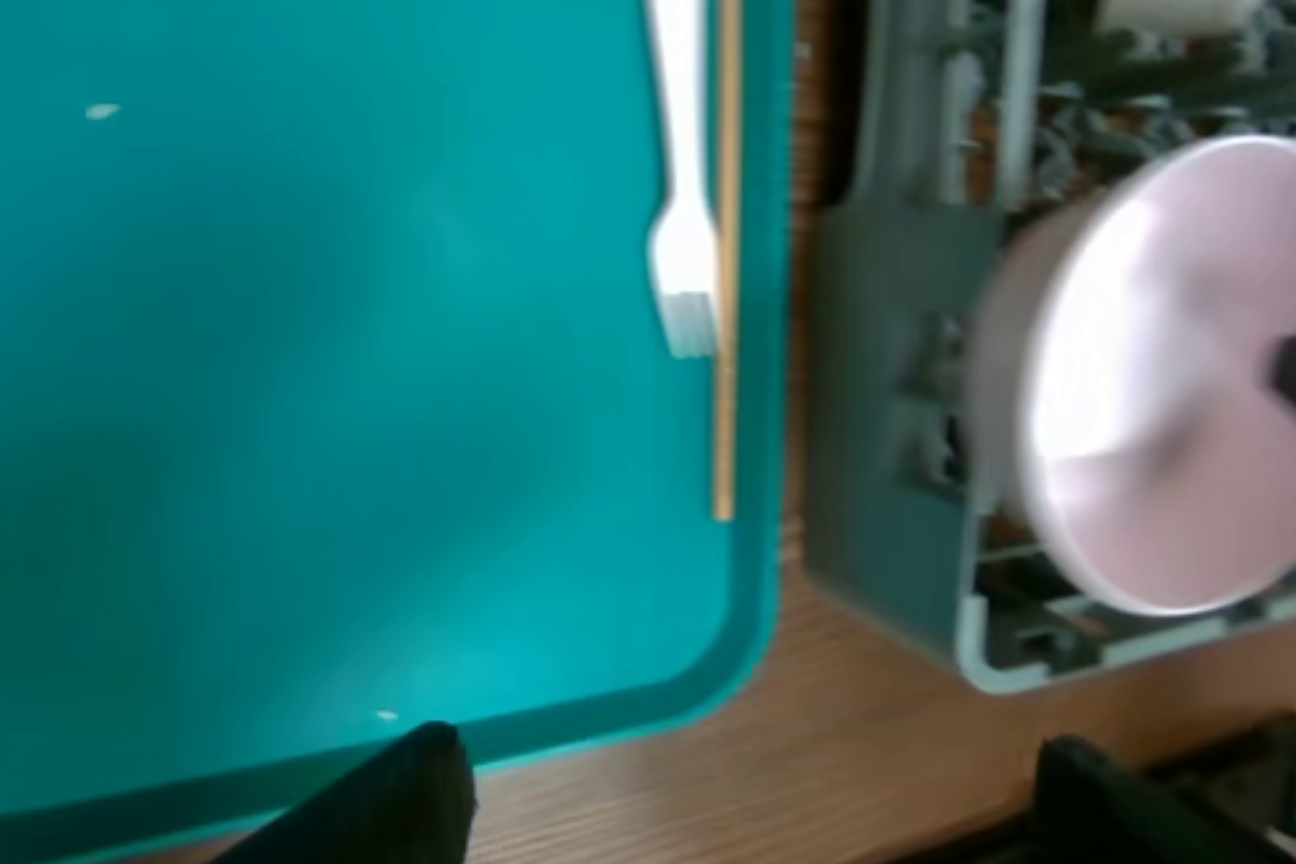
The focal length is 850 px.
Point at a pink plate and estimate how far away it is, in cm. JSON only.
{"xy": [1177, 487], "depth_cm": 26.2}
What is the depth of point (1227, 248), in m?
0.238
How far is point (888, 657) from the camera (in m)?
0.409
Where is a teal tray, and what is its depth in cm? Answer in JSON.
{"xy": [316, 415], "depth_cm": 27.4}
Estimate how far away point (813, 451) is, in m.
0.356
